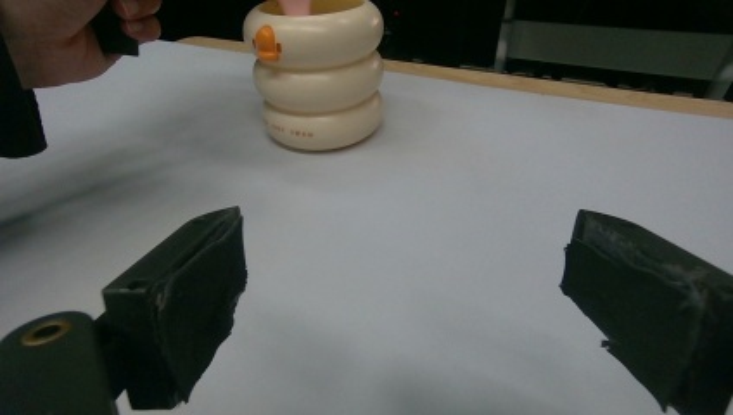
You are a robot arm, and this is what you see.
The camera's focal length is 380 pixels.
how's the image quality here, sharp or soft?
A bit soft and grainy
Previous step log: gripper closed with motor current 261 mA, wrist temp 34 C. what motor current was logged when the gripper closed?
261 mA
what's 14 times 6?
84
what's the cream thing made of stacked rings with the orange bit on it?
A cup-like container
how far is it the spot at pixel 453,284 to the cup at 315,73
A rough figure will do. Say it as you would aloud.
Seventeen centimetres.
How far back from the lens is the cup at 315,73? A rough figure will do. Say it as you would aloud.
Twenty-six centimetres.
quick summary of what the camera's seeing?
A white tabletop with a cream ringed cup near the back, a hand holding something black at upper left, and two dark gripper jaws in the foreground.
